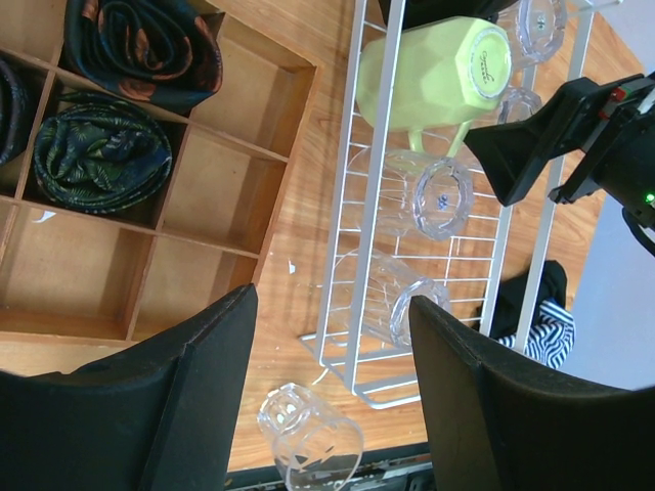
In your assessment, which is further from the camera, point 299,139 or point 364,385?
point 364,385

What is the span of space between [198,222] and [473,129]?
24.5 centimetres

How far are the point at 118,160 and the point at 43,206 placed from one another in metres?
0.05

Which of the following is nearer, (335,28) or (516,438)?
(516,438)

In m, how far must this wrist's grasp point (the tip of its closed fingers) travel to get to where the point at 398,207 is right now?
0.18

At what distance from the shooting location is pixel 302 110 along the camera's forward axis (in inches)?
13.06

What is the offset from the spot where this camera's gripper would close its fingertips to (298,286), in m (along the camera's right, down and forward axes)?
(-0.036, 0.021, 0.267)

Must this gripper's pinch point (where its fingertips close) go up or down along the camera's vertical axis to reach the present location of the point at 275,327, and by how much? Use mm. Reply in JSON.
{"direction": "down", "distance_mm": 62}

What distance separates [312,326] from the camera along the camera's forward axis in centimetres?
43.7

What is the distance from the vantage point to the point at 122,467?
0.203ft

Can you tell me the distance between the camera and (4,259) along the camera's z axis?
27.6cm

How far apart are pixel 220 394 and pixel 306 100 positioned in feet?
0.91

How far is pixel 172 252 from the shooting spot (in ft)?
1.11

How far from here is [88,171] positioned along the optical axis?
0.24 meters

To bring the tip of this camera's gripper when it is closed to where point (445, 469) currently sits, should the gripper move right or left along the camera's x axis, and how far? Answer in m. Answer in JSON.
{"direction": "right", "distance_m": 0.028}

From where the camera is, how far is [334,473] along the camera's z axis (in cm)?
39.1

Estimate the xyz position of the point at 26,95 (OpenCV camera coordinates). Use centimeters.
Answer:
(-17.6, -8.8, 22.6)

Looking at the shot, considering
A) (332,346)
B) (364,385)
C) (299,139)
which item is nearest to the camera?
(299,139)

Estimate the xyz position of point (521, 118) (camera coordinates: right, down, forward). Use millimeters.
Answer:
(166, -116, 351)

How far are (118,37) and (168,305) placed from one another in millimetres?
206

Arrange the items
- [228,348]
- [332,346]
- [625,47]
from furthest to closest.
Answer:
[625,47]
[332,346]
[228,348]

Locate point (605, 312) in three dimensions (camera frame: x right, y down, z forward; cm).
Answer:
(53.0, 12.4, 77.2)

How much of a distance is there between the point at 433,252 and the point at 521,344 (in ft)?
0.50

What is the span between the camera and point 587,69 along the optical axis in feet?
2.06

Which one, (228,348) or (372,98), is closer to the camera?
(228,348)

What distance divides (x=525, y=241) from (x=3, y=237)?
0.64 m

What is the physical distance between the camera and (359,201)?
1.432 ft
